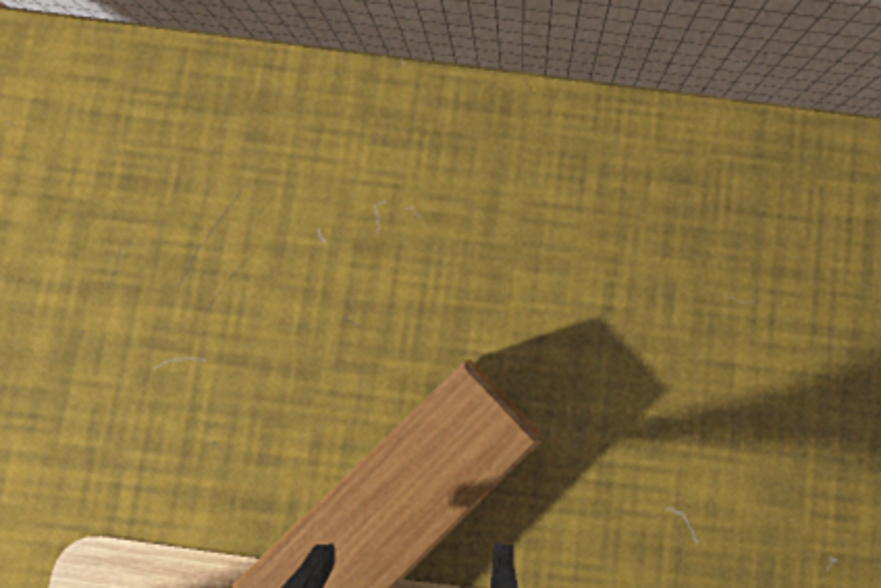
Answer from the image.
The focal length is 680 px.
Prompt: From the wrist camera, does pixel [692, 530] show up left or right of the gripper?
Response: right

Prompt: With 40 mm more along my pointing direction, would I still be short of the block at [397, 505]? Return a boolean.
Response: false

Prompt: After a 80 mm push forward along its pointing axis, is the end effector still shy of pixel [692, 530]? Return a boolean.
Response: false

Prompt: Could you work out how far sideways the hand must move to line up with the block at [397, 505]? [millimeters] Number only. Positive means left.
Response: 8

